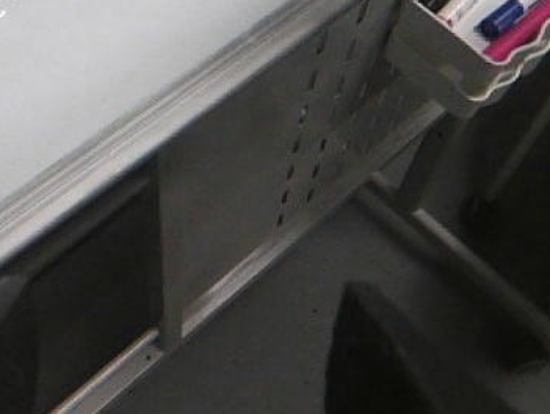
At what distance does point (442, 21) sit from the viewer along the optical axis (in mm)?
539

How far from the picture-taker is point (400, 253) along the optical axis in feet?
4.116

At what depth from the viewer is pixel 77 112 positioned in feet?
0.936

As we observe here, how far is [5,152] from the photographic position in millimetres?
272

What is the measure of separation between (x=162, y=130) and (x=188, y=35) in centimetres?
4.1

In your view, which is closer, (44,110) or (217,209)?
(44,110)

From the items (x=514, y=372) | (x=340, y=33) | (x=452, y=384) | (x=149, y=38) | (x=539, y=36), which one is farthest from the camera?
(x=514, y=372)

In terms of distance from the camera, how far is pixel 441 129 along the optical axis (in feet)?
3.263

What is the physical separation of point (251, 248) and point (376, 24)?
253 millimetres

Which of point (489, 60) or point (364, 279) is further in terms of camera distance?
point (364, 279)

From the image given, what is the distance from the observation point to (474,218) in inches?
48.81

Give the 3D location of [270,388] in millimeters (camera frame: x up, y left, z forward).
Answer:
(-250, 9, 1128)

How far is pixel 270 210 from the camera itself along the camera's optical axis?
674mm

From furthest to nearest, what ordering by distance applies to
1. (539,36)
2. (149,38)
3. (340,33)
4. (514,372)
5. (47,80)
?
(514,372)
(539,36)
(340,33)
(149,38)
(47,80)

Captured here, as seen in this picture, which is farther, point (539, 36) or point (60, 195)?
point (539, 36)

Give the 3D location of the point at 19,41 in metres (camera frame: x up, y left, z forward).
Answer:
(0.059, 0.091, 0.265)

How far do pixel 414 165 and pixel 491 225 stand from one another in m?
0.213

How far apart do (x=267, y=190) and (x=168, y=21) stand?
1.089 feet

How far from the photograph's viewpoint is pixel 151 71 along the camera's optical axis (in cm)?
30.1

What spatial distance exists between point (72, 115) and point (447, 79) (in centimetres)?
35.3

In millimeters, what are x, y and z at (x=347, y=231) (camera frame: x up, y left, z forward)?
(-37, -113, 1259)

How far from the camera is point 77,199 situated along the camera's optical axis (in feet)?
0.946

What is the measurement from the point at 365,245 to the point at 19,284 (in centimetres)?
116.0
